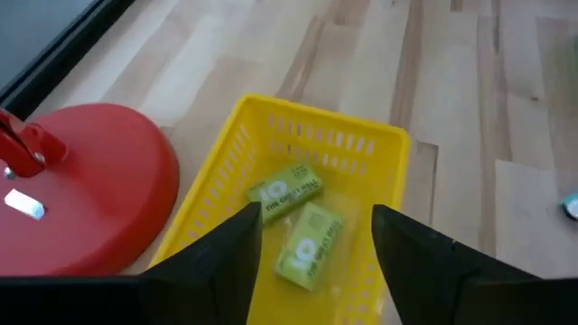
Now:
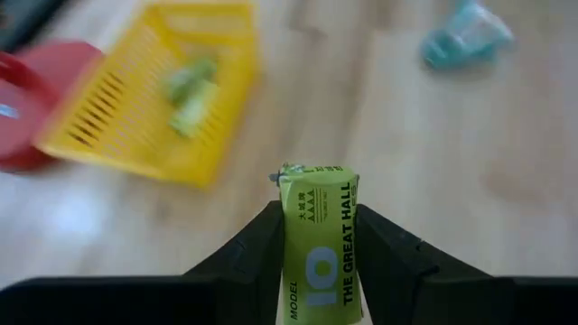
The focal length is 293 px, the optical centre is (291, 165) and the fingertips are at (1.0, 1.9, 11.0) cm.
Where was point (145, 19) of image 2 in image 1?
[240, 116]
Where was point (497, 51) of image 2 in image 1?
out of view
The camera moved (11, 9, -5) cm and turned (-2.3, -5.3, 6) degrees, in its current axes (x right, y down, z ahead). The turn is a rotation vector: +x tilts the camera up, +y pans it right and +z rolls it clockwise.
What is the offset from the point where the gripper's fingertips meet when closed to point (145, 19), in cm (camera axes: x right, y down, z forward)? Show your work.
Match in image 1: (240, 116)
Lens distortion: small
Without the rotation = (240, 116) rotated by (2.3, 5.3, -6) degrees = (262, 109)
Shift in x = 262 - 145 = 117 px
Pixels from centre = 262 - 291 = -29 px
Depth = (focal length * move right - pixels from centre * move ahead) / shift = (293 * 11 - (-29) * (-5)) / 117 = (3223 - 145) / 117 = 3078 / 117 = 26.3 cm
Right of the camera ~ -13.2 cm
Down from the camera ~ -13.3 cm
Offset = (right, down, depth) - fingertips = (-13.2, -13.3, 26.3) - (1.0, 1.9, 11.0) = (-14.2, -15.2, 15.3) cm
Would closing now pinch that exact spot? no
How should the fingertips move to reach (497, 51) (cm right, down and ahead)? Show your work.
Match in image 1: out of view, so can't triangulate
Depth ~ 22.8 cm
Right of the camera ~ 16.2 cm
Down from the camera ~ -9.0 cm
Offset = (right, down, depth) - fingertips = (16.2, -9.0, 22.8) - (1.0, 1.9, 11.0) = (15.2, -10.9, 11.8) cm
Would closing now pinch that exact spot? no
